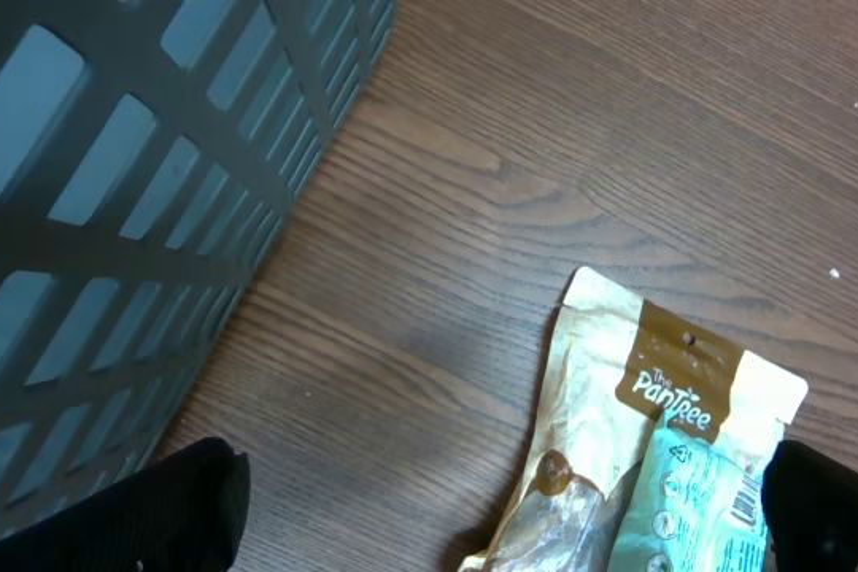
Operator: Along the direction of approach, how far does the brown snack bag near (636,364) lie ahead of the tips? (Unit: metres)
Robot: 0.163 m
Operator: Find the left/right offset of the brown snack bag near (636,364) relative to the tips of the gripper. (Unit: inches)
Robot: 3.2 in to the right
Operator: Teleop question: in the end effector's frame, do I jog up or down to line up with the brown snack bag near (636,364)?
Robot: down
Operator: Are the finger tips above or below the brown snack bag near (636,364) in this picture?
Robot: below
